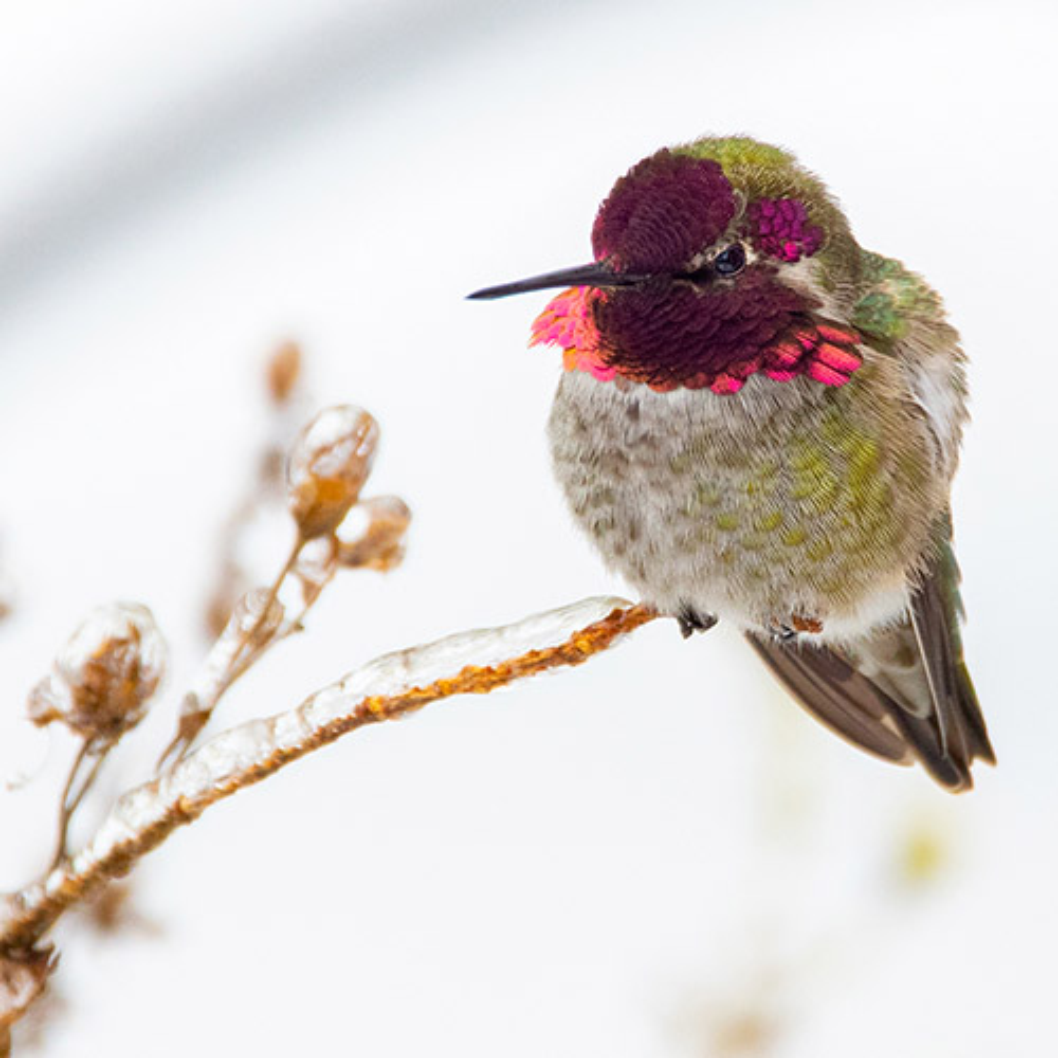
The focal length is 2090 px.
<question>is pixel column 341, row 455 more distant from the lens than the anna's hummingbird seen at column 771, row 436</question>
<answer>no</answer>
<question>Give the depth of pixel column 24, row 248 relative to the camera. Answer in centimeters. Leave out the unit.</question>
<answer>20.8</answer>
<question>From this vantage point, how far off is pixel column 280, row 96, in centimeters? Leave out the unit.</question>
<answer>22.2</answer>
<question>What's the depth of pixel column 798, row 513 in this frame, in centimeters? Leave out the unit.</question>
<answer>23.0</answer>
